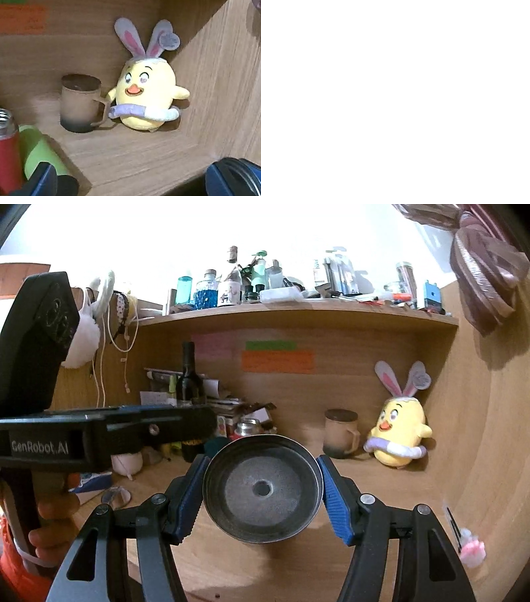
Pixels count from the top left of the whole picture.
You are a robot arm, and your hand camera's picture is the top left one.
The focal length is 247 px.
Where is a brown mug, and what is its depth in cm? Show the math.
Pixel: (81, 103)
Endpoints: (81, 132), (84, 74)
Apparent span = √((84 − 81)² + (132 − 74)²) = 58 px
Actual span ≈ 13.3 cm
Depth = focal length × actual span / apparent span = 247 × 13.3 / 58 = 56.6 cm
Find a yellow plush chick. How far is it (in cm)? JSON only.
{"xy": [146, 99], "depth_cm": 55.3}
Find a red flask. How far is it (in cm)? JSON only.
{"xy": [0, 152], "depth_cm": 29.9}
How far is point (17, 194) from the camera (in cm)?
8.5
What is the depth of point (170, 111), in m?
0.56
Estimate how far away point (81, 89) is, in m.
0.52
